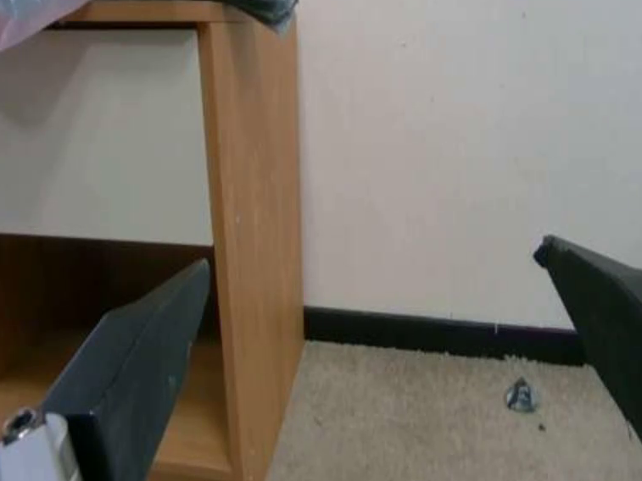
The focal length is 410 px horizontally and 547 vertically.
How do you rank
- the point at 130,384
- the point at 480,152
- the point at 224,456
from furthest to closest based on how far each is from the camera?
the point at 480,152 → the point at 224,456 → the point at 130,384

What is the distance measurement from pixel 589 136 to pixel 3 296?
2.963 ft

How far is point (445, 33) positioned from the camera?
621 millimetres

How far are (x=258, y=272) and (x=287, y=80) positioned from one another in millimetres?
232

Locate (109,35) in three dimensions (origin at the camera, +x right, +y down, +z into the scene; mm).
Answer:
(-184, -135, 363)

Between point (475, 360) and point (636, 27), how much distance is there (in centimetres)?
49.0

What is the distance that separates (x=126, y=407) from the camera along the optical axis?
0.280 feet

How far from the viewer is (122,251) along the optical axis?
80.1cm

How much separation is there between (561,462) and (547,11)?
505mm

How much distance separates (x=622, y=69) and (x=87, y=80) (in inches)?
28.06

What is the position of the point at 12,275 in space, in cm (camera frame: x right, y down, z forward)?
(-44.8, 3.8, 62.4)

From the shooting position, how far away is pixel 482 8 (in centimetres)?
60.2

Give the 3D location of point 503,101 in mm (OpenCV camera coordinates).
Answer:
(292, -168, 637)

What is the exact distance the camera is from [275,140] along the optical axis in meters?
0.560

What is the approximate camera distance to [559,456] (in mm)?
602

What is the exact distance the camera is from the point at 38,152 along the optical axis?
0.411 meters

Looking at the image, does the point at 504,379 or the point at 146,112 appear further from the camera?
the point at 504,379

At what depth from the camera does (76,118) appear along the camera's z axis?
0.394 metres

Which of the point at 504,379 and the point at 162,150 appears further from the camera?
the point at 504,379

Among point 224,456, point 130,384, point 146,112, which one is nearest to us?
point 130,384

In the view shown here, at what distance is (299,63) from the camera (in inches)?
26.36

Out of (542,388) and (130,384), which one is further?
(542,388)

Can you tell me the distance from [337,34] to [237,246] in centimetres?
34.4
